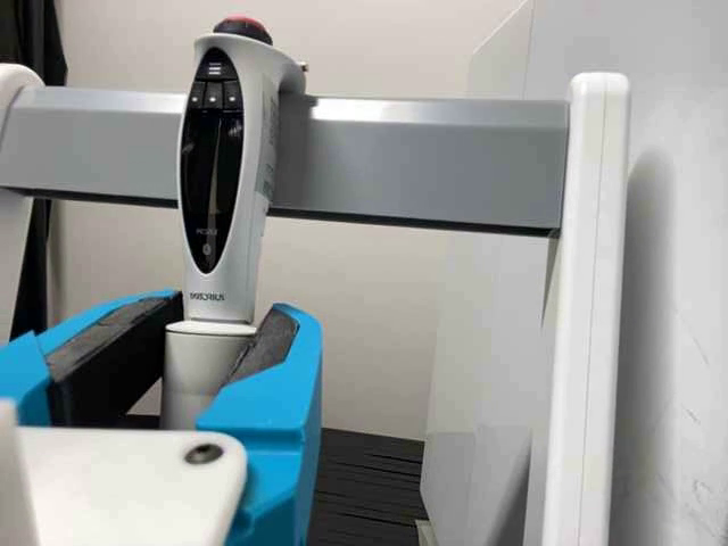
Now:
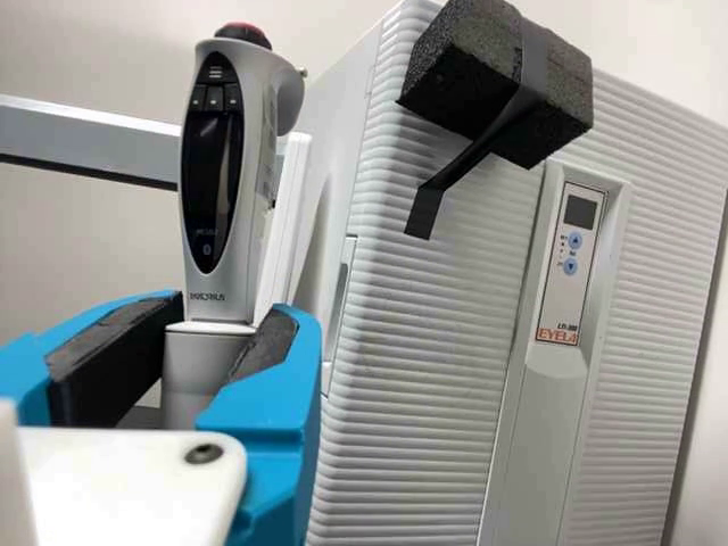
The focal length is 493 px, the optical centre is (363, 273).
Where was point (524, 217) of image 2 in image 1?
out of view
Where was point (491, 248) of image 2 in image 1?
out of view
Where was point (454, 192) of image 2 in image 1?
out of view
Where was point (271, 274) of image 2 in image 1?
[577, 401]
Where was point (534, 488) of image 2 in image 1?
out of view
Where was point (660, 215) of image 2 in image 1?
out of view
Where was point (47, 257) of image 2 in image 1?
hidden
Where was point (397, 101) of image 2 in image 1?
out of view
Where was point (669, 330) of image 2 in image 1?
out of view
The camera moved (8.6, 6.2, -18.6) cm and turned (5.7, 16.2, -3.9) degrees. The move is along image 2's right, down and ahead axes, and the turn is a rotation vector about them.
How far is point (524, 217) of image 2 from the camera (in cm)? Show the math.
Match in image 1: out of view, so can't triangulate
Estimated depth ≈ 35.6 cm
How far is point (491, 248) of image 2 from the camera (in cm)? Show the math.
Match in image 1: out of view, so can't triangulate
Estimated depth ≈ 34.7 cm
